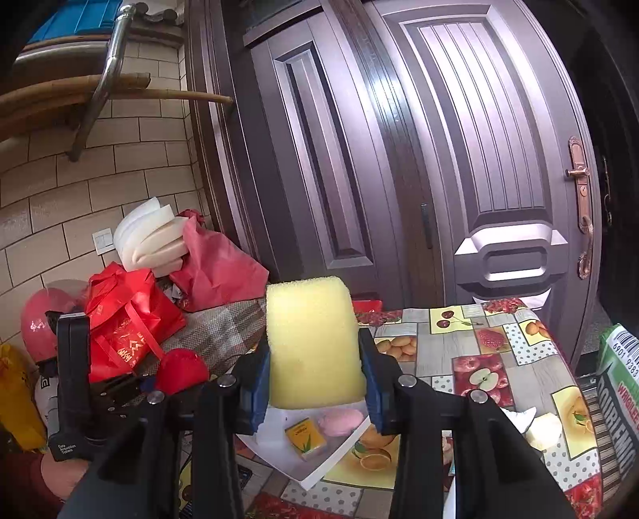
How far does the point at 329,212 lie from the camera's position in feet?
2.99

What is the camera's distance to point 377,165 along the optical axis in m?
0.77

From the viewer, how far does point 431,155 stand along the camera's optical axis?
0.68 meters

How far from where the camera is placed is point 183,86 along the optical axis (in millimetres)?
835

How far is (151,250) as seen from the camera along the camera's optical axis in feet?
1.96

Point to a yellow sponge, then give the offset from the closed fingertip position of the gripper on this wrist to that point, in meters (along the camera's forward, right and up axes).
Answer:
(312, 335), offset (-0.023, -0.006, 0.009)

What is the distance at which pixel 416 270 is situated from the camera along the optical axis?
0.84 m

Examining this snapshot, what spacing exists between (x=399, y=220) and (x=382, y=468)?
2.426 ft

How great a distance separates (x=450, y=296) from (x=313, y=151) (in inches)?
28.90

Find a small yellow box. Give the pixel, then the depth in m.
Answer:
[310, 439], 0.311 m

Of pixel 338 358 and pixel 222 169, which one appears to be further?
pixel 222 169

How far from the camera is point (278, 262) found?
1036 millimetres

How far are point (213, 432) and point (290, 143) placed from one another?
96.1cm

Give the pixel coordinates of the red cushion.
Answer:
(182, 369)

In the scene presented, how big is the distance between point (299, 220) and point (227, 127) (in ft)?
1.77

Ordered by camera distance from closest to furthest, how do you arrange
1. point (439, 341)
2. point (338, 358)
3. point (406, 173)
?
point (338, 358) < point (439, 341) < point (406, 173)

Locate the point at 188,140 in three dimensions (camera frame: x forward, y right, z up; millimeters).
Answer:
(913, -631, 630)

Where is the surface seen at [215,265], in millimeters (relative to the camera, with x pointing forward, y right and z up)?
(726, -338, 27)

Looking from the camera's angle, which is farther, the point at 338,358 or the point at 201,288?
the point at 201,288

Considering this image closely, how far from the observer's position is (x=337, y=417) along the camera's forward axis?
1.088ft
